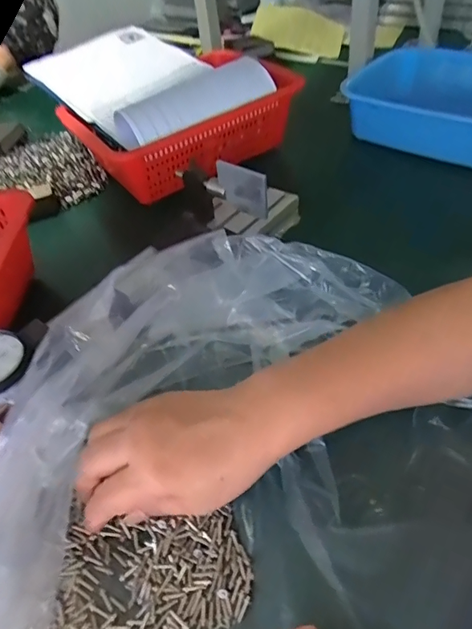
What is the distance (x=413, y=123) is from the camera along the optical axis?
1.927ft

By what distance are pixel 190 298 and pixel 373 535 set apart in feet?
0.775

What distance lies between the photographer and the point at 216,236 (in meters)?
0.405

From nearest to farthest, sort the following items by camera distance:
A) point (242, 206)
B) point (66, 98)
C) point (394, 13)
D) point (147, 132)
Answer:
point (242, 206) < point (147, 132) < point (66, 98) < point (394, 13)

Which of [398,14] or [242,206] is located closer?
[242,206]

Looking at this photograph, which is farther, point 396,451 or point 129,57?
point 129,57

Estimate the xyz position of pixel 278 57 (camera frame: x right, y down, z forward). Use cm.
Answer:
(9.9, -59.2, 103.7)

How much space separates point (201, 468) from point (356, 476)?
12.6 centimetres

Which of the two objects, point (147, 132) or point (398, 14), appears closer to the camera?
point (147, 132)

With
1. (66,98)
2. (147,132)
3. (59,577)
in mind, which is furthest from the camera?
(66,98)

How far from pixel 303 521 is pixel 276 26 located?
1113 millimetres

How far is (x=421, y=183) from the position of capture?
707 millimetres

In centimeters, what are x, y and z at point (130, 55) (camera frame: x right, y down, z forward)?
(-17.1, -41.9, 73.0)

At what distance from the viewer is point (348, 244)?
40.27 inches

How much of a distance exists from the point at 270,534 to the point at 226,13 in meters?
1.677

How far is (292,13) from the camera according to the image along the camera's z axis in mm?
1037

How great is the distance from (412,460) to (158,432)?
0.185m

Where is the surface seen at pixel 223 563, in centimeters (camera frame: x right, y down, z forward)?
(-0.8, 16.8, 30.3)

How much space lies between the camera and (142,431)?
0.952 feet

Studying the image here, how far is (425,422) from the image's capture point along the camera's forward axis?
1.141ft

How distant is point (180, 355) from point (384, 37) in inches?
54.57

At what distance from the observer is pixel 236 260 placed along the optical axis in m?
0.404

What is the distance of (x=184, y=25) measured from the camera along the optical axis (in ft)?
4.260
